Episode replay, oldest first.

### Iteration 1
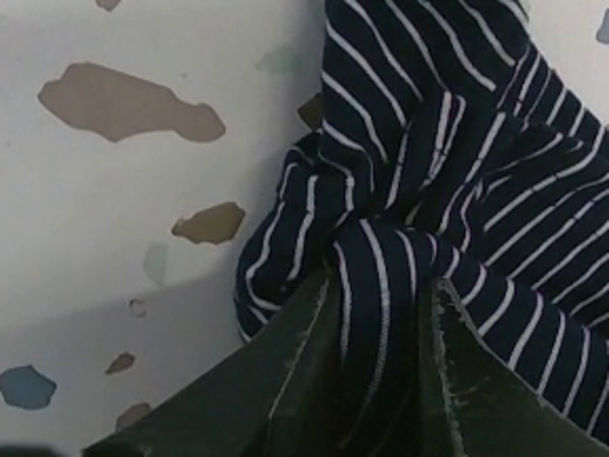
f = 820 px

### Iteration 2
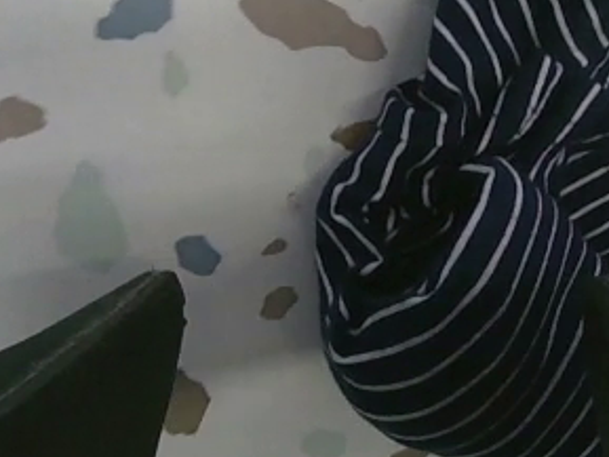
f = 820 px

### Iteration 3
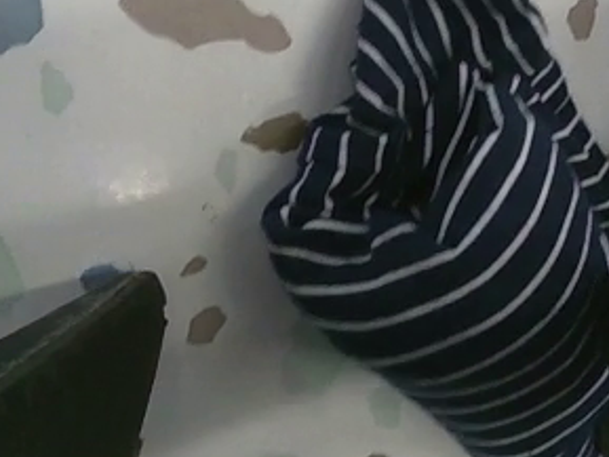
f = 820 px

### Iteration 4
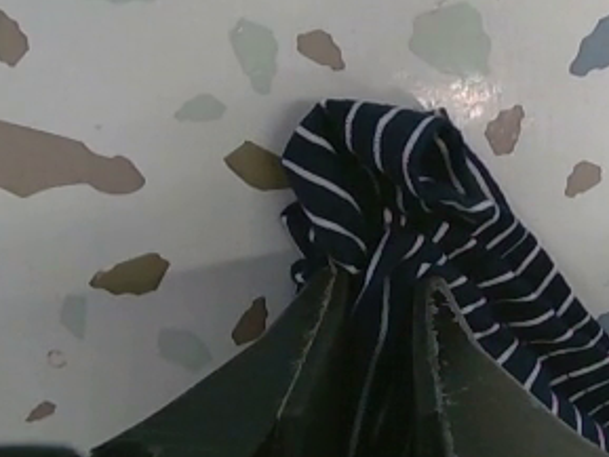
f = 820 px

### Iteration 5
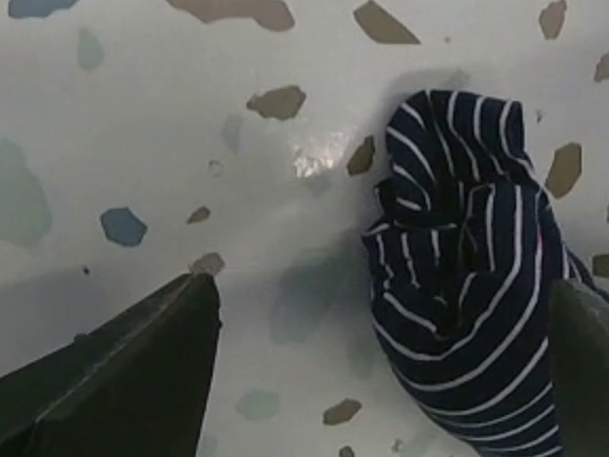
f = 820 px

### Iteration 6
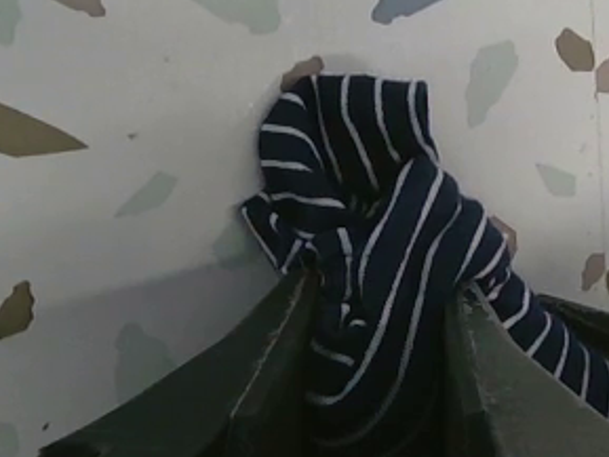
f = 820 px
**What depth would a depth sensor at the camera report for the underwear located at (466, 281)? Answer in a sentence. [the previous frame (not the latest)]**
It's 17.7 centimetres away.

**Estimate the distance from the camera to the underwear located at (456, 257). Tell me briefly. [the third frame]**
Around 14.1 centimetres.

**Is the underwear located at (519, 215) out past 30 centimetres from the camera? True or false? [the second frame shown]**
False.

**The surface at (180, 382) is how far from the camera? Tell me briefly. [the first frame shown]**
About 16.4 centimetres.

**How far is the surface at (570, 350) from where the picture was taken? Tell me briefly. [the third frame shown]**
Maybe 15.0 centimetres.

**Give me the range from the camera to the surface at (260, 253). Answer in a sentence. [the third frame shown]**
It's 16.6 centimetres away.

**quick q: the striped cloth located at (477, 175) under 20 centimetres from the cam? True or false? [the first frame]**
True.

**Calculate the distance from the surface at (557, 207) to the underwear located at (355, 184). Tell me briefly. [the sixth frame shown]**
Roughly 6.5 centimetres.

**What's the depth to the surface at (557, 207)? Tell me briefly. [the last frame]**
19.6 centimetres, roughly.

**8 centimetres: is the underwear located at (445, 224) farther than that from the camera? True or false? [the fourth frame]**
True.

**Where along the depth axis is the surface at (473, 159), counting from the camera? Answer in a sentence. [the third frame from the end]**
Its depth is about 15.1 centimetres.

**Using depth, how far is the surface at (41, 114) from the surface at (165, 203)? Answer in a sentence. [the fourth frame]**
My estimate is 2.6 centimetres.

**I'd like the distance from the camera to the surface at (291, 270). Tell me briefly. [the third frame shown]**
About 14.9 centimetres from the camera.

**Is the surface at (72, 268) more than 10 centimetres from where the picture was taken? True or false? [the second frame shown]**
True.

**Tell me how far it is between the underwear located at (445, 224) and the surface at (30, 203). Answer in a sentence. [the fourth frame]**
My estimate is 7.3 centimetres.

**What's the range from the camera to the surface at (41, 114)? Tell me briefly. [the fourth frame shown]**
Estimated at 14.3 centimetres.

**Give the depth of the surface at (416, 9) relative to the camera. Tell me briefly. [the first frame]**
14.8 centimetres, roughly.

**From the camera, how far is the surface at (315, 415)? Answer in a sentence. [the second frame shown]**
I'd say 18.9 centimetres.

